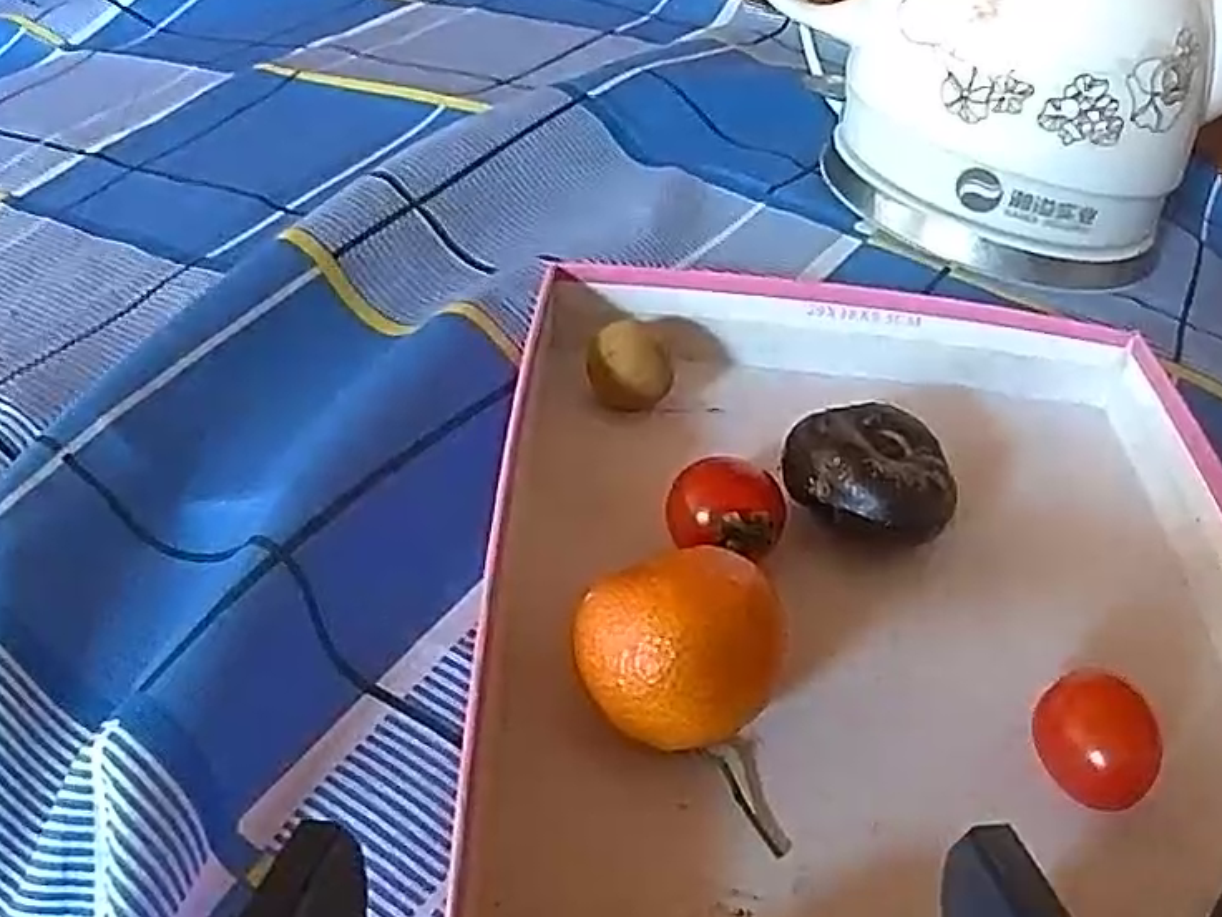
Q1. Does the large orange at (681, 640) measure less than 2 cm from side to side? True or false?
A1. false

Q2. I'd like the distance from the camera to the white ceramic electric kettle at (1041, 40). Answer in centimeters. Just the number.
A2. 31.0

